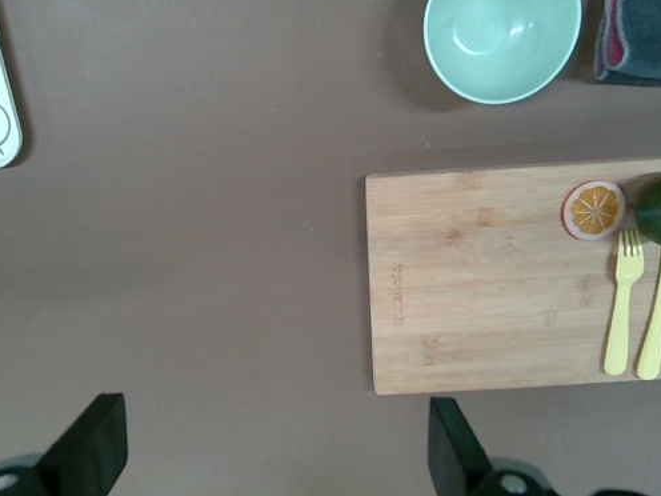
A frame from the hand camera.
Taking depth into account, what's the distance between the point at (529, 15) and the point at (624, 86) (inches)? 4.6 in.
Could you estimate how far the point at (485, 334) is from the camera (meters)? 0.535 m.
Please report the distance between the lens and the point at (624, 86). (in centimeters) 46.0 cm.
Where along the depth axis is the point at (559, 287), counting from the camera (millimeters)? 516 mm.
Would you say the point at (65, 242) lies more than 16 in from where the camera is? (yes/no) Yes.
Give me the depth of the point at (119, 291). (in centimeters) 52.9 cm.
